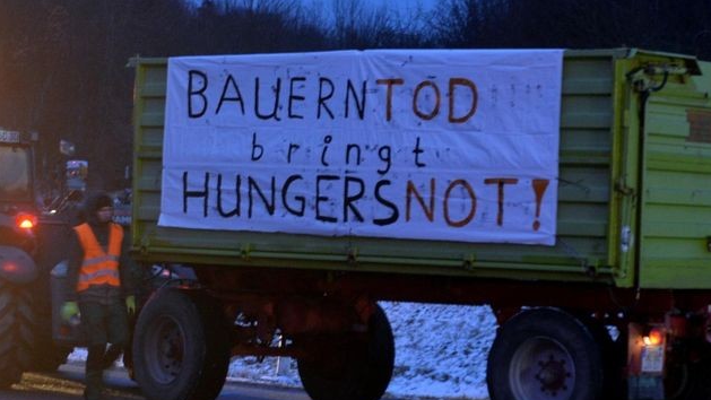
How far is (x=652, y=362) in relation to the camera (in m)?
11.7

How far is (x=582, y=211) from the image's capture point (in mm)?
11595

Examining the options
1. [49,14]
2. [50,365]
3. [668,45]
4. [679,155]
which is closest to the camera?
[679,155]

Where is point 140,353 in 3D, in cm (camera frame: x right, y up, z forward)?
(-185, -132, 1391)

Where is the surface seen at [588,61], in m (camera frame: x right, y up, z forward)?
(1.65, 0.98, 11.59)

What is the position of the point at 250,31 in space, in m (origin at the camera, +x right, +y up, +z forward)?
(-3.89, 6.27, 59.76)

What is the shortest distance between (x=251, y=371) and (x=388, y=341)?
5.51 m

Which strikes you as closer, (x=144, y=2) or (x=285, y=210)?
(x=285, y=210)

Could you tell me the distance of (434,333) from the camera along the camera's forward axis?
798 inches

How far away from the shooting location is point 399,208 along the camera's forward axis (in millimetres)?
12376

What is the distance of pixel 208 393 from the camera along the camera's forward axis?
13.6m

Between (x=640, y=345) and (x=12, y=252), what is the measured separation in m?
6.39

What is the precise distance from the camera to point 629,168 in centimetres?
1143

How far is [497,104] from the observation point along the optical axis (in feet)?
39.3

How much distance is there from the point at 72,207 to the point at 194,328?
8.55ft

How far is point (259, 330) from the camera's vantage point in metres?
14.0

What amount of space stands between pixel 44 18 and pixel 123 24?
4041 millimetres

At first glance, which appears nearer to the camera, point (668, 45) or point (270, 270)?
point (270, 270)

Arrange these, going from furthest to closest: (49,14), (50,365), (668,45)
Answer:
(49,14) → (668,45) → (50,365)

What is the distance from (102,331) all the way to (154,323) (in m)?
0.50

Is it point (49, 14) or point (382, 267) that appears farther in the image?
point (49, 14)

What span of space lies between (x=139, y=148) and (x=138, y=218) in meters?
0.61

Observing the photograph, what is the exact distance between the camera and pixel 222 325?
13.7 metres
